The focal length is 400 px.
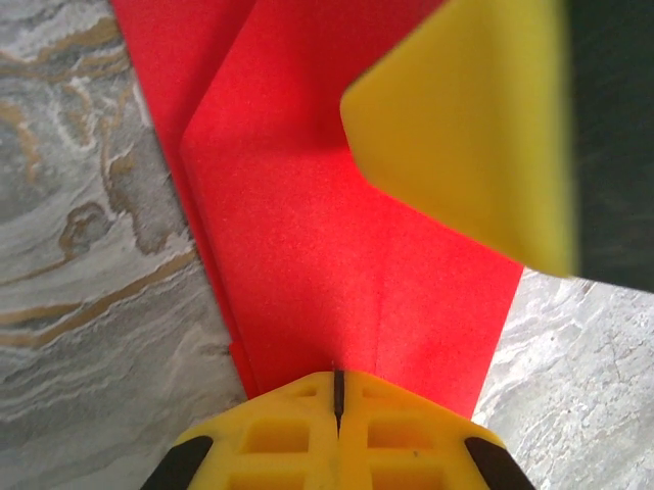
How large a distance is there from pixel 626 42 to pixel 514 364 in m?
0.11

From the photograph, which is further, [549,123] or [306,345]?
[306,345]

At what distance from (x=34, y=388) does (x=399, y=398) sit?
6.5 cm

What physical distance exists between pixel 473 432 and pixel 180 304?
0.06 m

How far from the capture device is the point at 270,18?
7.8 cm

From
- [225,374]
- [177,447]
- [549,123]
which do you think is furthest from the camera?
[225,374]

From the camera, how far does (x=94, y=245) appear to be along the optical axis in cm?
7.2

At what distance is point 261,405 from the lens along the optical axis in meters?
0.07

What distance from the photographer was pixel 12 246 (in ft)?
0.22

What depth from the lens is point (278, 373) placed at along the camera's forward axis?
0.09 meters

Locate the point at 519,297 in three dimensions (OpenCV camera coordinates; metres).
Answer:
(0.059, 0.016, 0.126)

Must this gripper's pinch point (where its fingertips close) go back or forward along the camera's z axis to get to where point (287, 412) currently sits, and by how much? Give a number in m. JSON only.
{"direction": "back", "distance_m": 0.022}

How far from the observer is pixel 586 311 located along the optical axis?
5.63 inches

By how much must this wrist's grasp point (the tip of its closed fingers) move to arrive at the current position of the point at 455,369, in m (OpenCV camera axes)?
(0.033, 0.000, 0.019)

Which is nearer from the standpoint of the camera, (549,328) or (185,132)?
(185,132)

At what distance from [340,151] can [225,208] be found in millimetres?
27

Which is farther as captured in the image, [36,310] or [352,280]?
[352,280]

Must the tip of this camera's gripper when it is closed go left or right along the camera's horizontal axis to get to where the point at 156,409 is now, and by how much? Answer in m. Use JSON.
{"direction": "left", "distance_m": 0.036}

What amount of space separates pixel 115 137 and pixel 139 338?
38 millimetres

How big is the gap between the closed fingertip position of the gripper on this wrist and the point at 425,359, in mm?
27

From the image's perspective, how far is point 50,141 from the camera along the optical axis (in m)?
0.07

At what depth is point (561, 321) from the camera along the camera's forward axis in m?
0.14

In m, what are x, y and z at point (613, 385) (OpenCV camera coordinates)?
(0.109, 0.054, 0.154)

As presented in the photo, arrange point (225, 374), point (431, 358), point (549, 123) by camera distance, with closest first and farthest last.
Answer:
point (549, 123)
point (225, 374)
point (431, 358)

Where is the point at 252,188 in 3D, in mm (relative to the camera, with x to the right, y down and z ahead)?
(-16, -11, 80)

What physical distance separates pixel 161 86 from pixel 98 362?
0.05 meters

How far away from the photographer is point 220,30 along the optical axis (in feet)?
0.25
